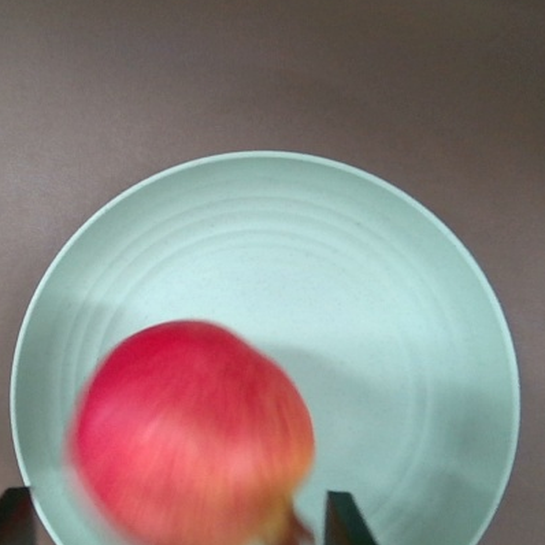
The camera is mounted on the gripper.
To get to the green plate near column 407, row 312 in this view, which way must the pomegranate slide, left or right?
Right.
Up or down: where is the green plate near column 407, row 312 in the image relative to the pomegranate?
Up.
